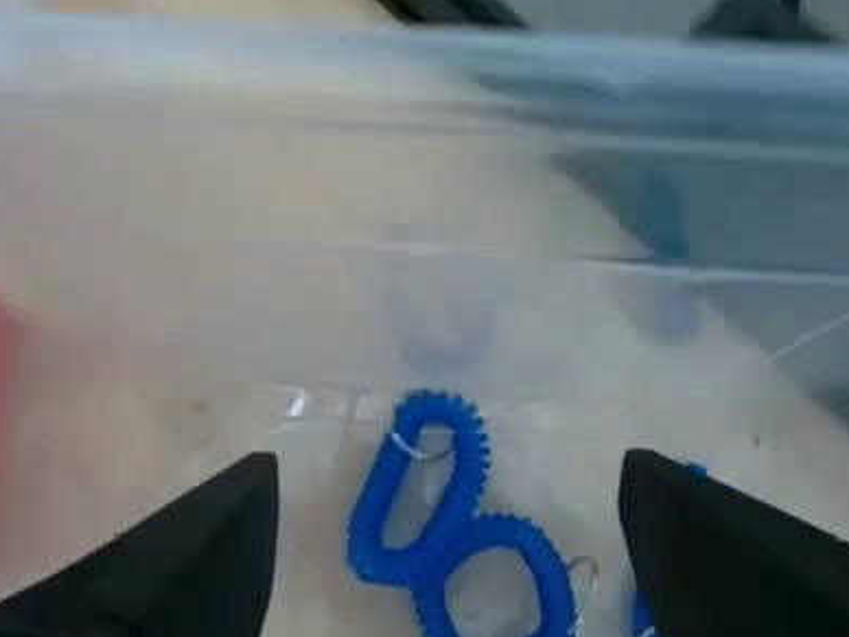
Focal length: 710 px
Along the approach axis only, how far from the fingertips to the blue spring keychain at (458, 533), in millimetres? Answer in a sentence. It's 93 millimetres.
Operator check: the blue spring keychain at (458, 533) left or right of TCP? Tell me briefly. right
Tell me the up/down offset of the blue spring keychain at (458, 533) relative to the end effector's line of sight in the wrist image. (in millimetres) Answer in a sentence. Go 73 millimetres down.
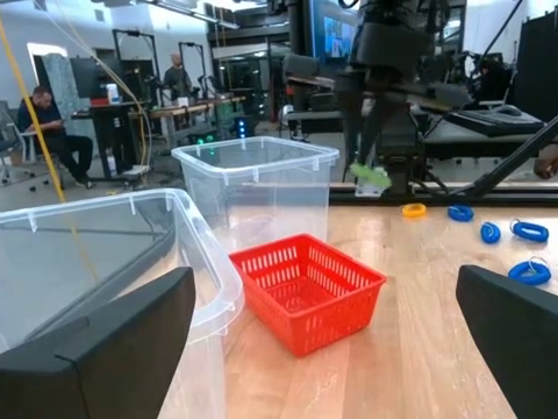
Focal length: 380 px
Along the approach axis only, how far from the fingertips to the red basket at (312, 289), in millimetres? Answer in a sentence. It's 292 millimetres.
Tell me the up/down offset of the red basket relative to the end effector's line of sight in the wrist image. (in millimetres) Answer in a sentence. Go 180 millimetres down.
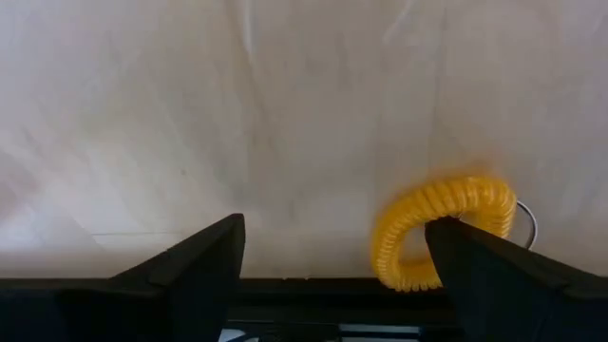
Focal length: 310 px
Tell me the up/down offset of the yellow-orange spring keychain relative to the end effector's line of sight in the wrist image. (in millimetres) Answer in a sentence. Go 15 millimetres up.
